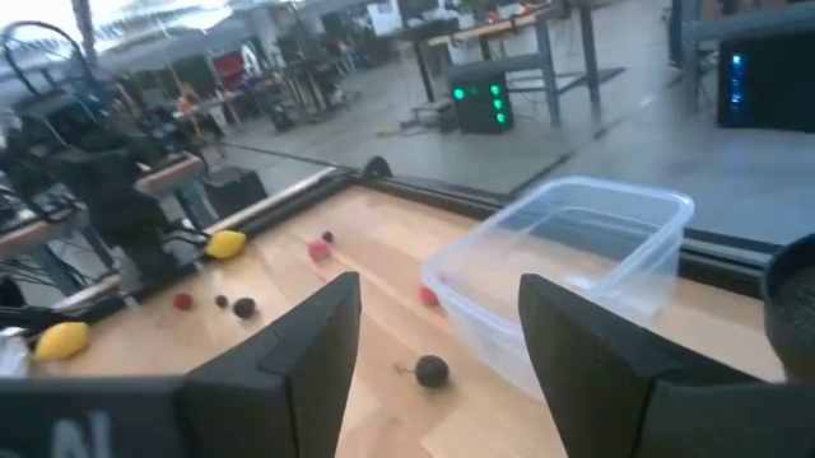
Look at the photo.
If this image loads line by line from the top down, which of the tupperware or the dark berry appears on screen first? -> the tupperware
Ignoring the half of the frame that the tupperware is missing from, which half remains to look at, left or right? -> right
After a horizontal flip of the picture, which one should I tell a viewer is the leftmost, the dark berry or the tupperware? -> the tupperware
